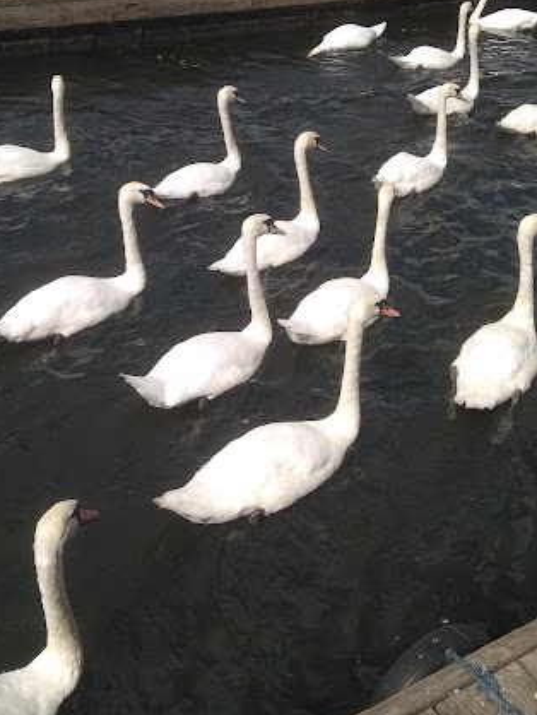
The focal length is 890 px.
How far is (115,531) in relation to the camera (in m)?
5.36

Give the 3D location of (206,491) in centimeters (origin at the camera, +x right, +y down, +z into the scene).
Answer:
(-36, 77, 518)

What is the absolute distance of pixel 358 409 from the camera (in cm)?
564

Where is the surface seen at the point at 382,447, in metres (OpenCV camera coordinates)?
(0.76, 0.60, 6.06)

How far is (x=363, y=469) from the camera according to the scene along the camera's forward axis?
5869 millimetres

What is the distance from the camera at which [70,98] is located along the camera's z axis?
11502 millimetres

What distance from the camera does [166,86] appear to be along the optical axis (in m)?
12.0

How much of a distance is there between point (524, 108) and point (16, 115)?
634 cm

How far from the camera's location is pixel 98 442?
6.00 metres

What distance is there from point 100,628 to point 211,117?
7.81 m

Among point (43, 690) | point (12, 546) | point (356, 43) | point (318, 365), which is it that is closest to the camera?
point (43, 690)

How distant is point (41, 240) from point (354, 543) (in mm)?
4575

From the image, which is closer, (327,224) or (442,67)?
(327,224)

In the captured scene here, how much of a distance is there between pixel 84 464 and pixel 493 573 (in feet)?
8.55

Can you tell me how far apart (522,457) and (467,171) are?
16.2 feet

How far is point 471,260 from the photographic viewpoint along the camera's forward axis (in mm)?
8323

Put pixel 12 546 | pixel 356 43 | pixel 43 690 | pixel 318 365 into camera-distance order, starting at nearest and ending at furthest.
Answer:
pixel 43 690 < pixel 12 546 < pixel 318 365 < pixel 356 43

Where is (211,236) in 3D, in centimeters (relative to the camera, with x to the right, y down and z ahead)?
(-56, -117, 856)

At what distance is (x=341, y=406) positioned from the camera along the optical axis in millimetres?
5676

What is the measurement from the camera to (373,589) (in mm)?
5108

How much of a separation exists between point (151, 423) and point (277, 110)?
6366mm

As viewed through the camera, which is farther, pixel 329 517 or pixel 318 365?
pixel 318 365

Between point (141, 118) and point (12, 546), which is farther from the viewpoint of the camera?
point (141, 118)
